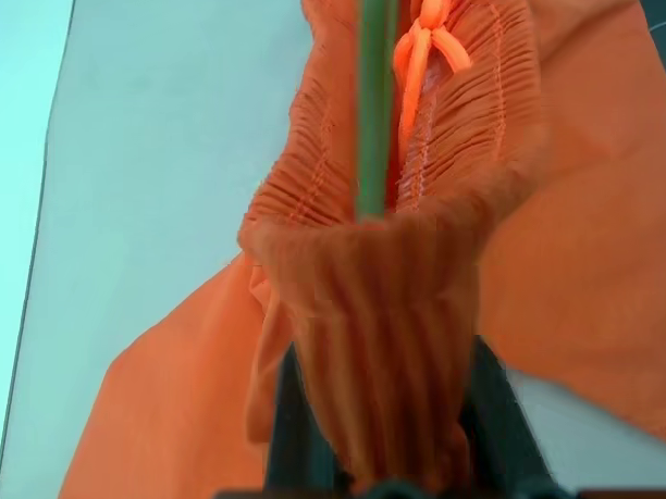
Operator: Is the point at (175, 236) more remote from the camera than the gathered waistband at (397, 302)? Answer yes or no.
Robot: yes
